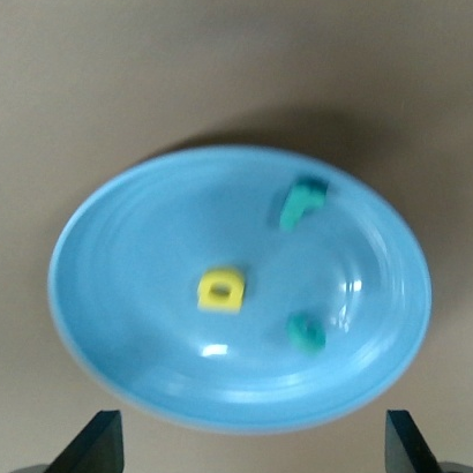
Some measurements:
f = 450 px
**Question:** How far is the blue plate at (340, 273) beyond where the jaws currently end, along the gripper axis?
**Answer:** 3.2 in

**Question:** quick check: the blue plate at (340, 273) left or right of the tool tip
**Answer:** right

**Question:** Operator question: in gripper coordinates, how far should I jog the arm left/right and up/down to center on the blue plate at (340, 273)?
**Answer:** right by 1.6 in and up by 1.7 in

